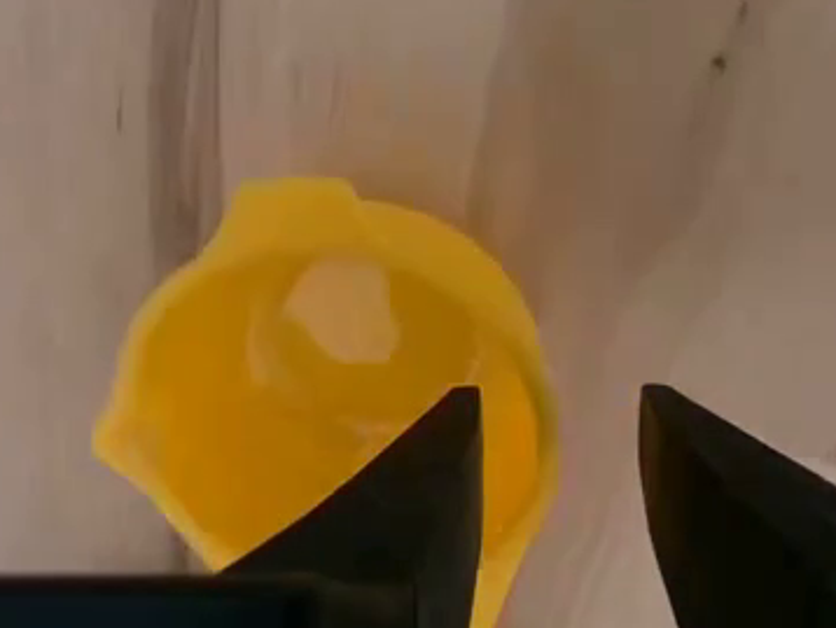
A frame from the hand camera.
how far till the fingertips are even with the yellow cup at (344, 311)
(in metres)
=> 0.027
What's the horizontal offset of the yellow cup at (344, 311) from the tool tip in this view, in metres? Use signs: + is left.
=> 0.037
